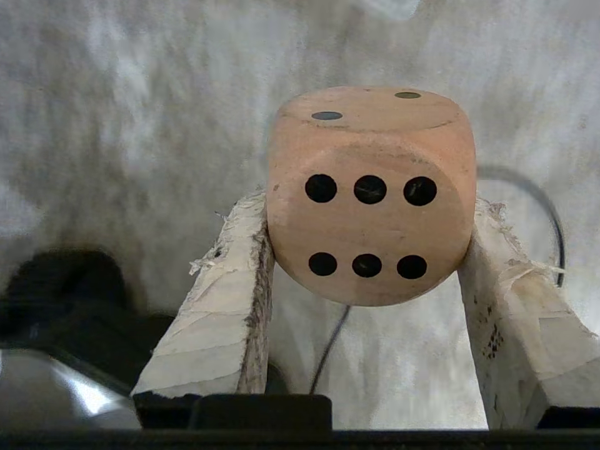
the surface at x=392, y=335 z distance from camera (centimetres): 51.9
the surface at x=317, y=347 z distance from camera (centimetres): 53.5
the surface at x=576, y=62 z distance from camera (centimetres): 41.4
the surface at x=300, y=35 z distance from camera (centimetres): 44.2
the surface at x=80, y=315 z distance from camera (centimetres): 34.1
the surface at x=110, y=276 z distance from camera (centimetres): 50.8
